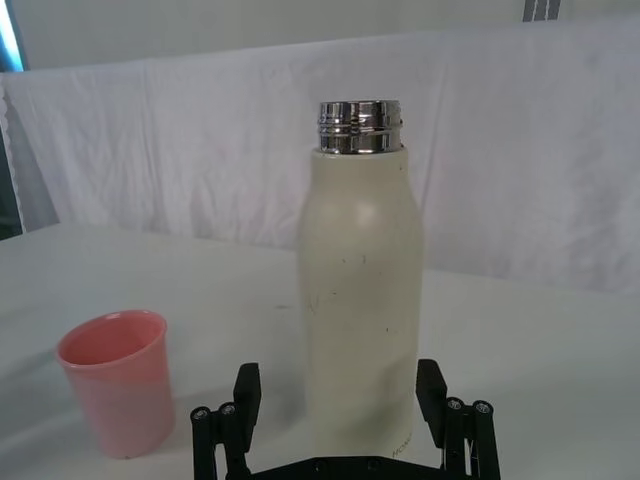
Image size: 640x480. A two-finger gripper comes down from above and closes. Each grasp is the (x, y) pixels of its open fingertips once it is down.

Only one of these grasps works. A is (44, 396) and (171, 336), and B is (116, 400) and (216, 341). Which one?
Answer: A

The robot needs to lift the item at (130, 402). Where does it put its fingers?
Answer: [[46, 392], [185, 346]]

